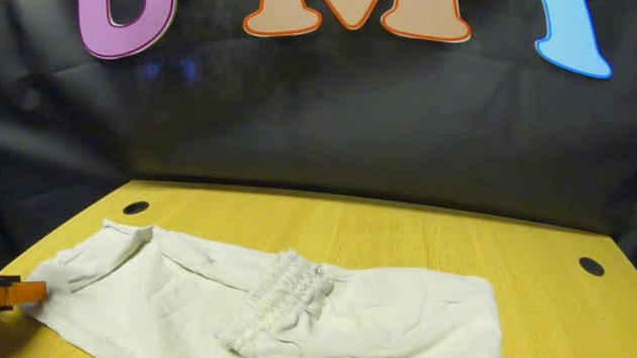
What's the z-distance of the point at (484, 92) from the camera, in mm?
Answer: 480 millimetres
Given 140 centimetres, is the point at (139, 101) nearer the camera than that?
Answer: Yep
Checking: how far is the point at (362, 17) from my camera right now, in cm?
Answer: 46.7 centimetres
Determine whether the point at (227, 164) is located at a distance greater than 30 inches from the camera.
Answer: Nope
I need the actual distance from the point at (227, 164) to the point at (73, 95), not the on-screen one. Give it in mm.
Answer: 420 millimetres
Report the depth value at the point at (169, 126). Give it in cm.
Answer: 59.5 centimetres
